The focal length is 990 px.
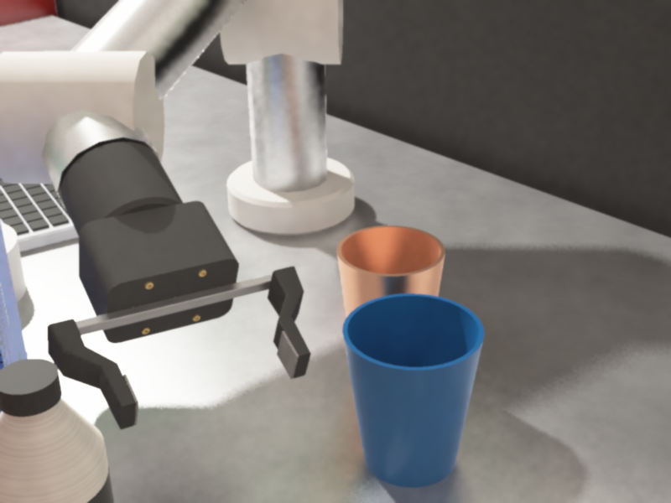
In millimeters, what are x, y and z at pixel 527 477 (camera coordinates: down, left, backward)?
(145, -124, -638)

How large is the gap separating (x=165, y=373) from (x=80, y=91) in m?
0.218

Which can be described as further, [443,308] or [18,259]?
[18,259]

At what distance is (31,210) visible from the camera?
0.961 meters

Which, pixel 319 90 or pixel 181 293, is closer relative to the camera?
pixel 181 293

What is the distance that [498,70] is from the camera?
1.038 meters

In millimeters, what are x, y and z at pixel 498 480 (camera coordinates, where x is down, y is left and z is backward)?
(147, -104, -635)

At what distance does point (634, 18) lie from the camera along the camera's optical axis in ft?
2.959

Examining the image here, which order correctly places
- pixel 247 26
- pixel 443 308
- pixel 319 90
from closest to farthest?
1. pixel 443 308
2. pixel 247 26
3. pixel 319 90

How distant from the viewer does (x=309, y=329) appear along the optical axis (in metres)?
0.796

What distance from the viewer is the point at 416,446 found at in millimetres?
609

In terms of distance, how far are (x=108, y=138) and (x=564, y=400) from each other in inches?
14.38

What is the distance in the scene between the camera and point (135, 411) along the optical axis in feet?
1.793

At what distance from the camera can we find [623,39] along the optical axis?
0.918 meters

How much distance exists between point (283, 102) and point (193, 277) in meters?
0.337

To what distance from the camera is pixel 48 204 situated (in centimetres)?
97.4

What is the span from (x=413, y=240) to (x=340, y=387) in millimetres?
121
